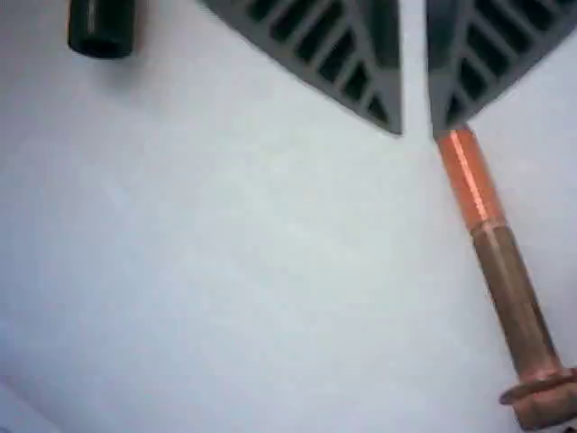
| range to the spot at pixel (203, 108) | 199 millimeters. |
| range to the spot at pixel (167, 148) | 198 millimeters. |
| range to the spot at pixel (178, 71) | 195 millimeters. |
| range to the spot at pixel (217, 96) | 199 millimeters. |
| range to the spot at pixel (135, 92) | 191 millimeters. |
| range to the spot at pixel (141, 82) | 191 millimeters. |
